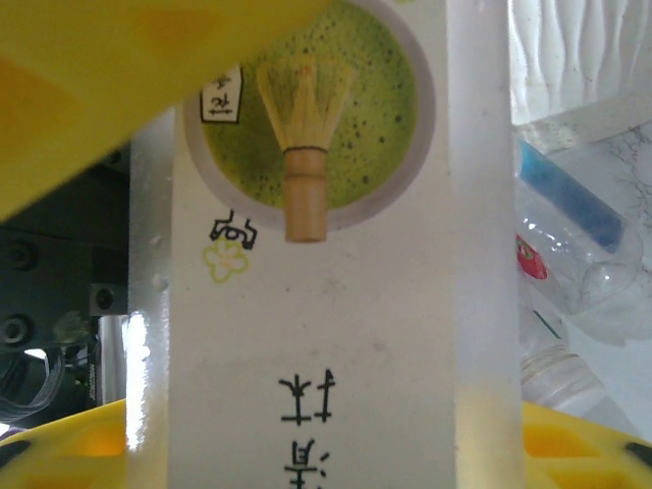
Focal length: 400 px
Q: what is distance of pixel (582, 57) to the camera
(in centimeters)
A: about 23.4 centimeters
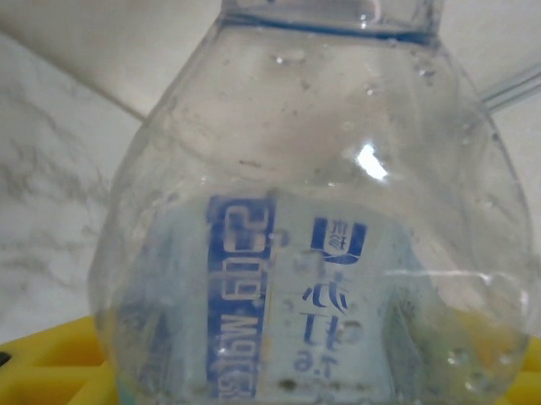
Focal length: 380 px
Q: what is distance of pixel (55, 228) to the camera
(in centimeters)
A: about 35.5 centimeters
